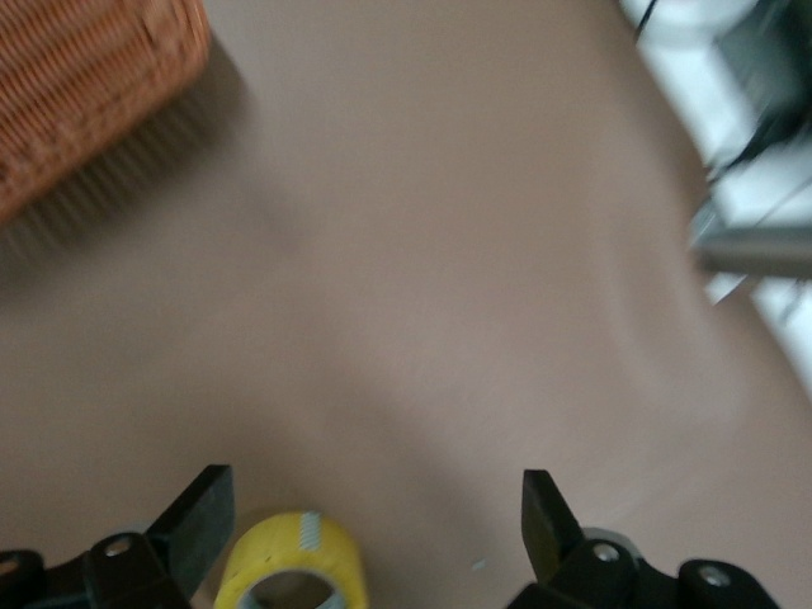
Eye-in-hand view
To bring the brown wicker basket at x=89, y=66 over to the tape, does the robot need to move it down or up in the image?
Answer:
down
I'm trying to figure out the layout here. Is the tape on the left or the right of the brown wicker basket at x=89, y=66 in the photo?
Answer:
right
